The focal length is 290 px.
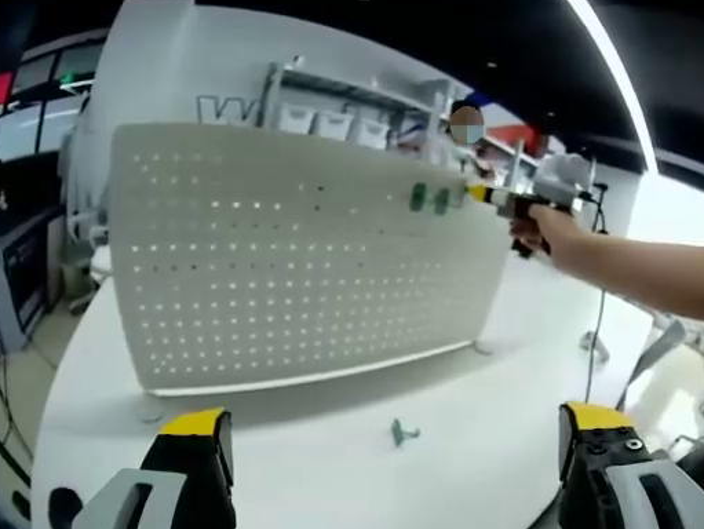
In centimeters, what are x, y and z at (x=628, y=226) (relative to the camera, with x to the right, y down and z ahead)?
(466.4, -72.2, 329.5)

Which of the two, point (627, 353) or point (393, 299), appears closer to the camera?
point (393, 299)

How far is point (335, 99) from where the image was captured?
253.2cm

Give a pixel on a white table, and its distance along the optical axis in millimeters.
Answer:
(360,489), 276 millimeters

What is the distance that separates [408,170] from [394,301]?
0.698 ft

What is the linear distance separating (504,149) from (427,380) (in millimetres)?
3659

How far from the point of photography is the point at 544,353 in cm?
62.4

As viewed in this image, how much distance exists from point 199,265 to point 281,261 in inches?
4.24

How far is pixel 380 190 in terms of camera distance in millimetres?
396

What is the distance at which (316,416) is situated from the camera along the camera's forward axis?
1.268 feet

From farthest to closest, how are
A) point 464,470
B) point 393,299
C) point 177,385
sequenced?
point 393,299 → point 177,385 → point 464,470

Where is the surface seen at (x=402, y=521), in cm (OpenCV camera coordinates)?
(4.5, 29.1, 23.3)

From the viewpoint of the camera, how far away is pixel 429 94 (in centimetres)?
268.6

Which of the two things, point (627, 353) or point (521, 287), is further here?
point (521, 287)

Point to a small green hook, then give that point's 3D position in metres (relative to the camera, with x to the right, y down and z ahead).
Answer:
[404, 434], at (0.070, 0.247, 0.371)

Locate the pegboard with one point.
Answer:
(277, 255)

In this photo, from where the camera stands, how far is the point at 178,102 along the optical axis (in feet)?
6.429

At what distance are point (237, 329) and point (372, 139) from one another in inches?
88.30

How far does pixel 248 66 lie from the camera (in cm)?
212.3

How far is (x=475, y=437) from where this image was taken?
366 mm
